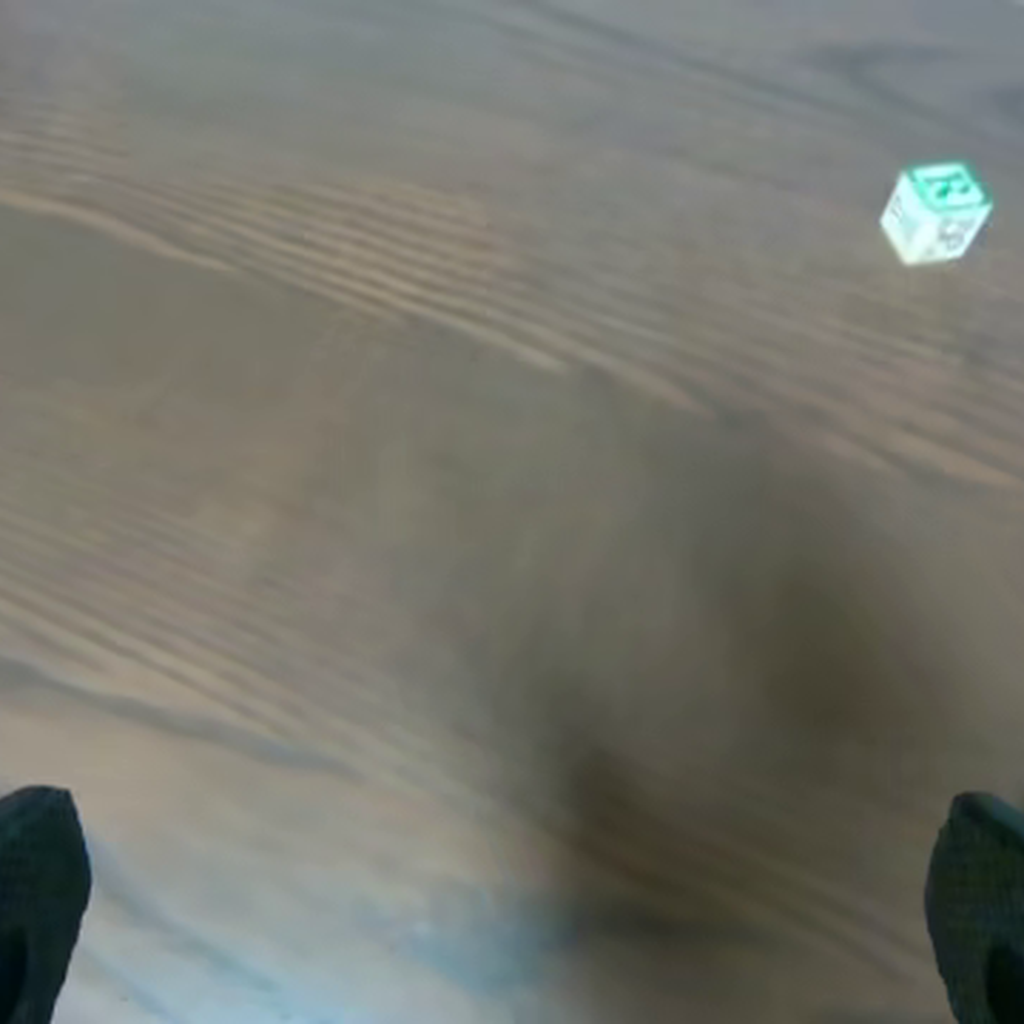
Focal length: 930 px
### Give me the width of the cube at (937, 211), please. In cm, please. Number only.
4

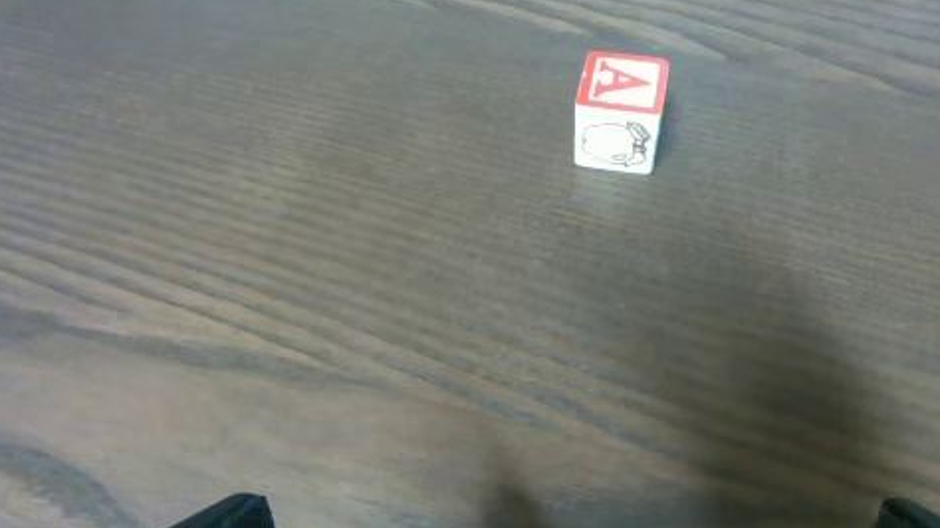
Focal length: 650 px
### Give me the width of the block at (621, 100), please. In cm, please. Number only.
3

